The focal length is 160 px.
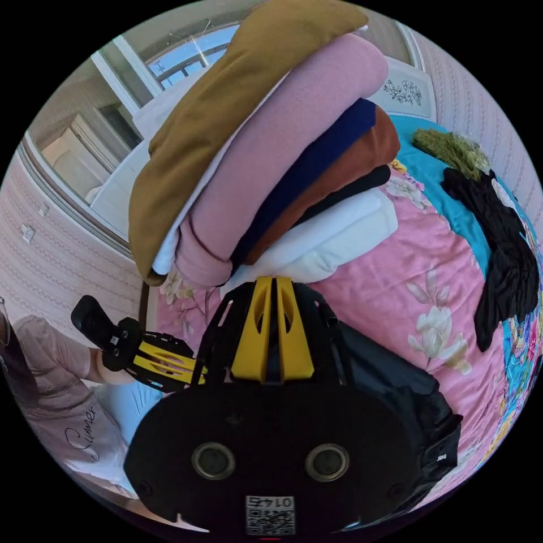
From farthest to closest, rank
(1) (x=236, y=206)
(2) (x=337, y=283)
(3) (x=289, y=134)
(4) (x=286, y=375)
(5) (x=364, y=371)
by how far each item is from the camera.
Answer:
(2) (x=337, y=283) > (5) (x=364, y=371) > (1) (x=236, y=206) > (3) (x=289, y=134) > (4) (x=286, y=375)

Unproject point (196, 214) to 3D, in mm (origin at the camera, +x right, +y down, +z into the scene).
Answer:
(-57, -47, 107)

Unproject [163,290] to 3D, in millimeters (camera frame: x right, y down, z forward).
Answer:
(-324, 40, 407)

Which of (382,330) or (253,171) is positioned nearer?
(253,171)

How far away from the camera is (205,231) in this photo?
0.12 m

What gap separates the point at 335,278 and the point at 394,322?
0.13 m

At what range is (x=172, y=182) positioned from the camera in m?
0.08

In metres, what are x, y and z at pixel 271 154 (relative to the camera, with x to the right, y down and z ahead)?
(0.000, -0.081, 0.087)

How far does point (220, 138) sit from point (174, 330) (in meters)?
0.41

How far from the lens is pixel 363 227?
0.678ft

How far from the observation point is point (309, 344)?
6.9 cm

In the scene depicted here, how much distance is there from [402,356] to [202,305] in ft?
1.32

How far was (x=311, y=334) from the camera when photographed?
7.4 centimetres

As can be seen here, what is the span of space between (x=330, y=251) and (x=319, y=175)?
12.9cm

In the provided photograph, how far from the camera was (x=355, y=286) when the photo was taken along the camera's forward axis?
0.26 metres

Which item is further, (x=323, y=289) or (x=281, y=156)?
(x=323, y=289)

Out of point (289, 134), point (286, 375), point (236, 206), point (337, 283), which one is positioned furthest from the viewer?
point (337, 283)

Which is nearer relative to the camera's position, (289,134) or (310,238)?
(289,134)

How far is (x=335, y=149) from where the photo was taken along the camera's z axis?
0.10m

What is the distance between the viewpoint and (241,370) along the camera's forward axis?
0.192 ft

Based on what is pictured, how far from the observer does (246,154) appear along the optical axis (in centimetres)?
8.1

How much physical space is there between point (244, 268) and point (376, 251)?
0.797ft

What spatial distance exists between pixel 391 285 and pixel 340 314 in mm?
106
